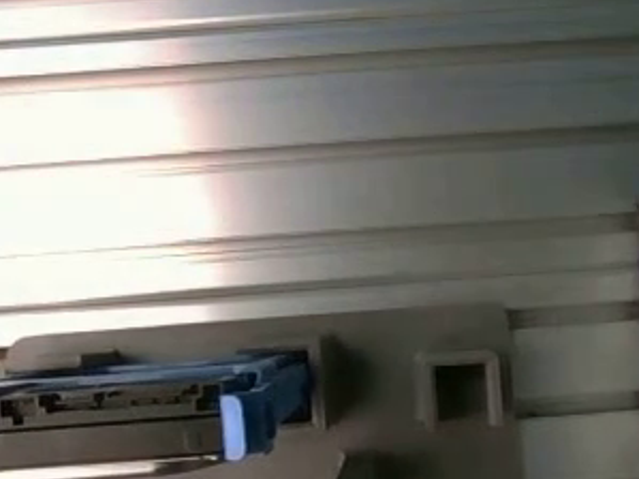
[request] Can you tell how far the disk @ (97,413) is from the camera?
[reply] I'd say 223 millimeters.
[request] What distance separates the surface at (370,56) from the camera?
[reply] The depth is 380 millimeters.
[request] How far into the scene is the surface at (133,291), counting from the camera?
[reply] Approximately 383 millimeters.
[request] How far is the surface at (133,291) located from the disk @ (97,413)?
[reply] Just about 163 millimeters.
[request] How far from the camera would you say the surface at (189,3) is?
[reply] I'd estimate 390 millimeters.
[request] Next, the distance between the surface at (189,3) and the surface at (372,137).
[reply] The distance is about 101 millimeters.
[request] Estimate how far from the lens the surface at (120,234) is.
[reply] Looks like 385 millimeters.
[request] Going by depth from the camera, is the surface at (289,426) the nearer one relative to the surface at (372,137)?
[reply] yes
